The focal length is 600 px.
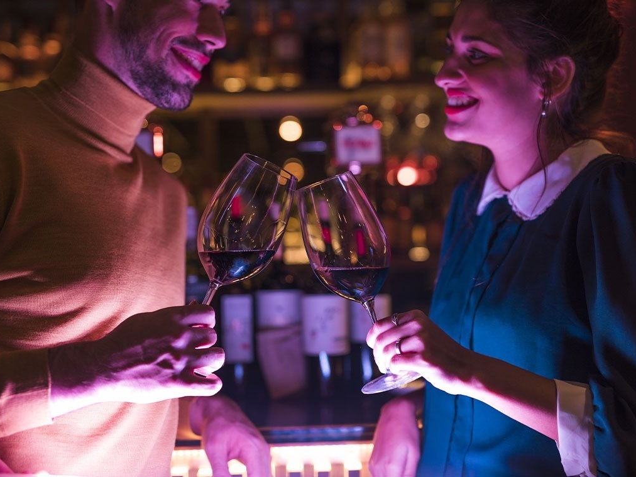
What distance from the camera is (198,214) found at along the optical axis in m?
2.25

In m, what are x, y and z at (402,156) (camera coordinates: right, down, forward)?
(0.37, -0.36, 2.65)

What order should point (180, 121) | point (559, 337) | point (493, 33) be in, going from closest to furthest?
point (559, 337) < point (493, 33) < point (180, 121)

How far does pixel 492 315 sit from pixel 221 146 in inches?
104

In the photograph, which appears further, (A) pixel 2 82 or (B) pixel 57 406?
(A) pixel 2 82

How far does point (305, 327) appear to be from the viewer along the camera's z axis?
59.9 inches

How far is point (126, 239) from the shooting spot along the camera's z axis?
105 cm

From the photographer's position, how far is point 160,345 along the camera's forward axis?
2.52 feet

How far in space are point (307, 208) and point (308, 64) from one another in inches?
62.2

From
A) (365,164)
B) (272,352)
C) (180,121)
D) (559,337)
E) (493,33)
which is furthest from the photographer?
(180,121)

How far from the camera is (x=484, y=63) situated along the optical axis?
115 cm

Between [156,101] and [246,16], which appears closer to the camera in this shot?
[156,101]

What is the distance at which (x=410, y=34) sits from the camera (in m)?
2.35

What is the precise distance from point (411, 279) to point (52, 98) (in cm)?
165

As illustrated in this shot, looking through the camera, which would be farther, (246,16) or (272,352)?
(246,16)

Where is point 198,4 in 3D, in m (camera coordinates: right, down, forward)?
(-0.23, -0.46, 1.18)

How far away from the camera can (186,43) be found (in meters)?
1.15

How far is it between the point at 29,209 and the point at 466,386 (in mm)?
718

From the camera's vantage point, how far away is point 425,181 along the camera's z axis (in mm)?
2566

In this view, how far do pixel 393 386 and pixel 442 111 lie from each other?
75.4 inches

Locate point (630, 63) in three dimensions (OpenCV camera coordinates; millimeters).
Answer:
(781, -437, 1502)

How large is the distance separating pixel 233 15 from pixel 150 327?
2091 millimetres

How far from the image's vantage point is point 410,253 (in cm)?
234
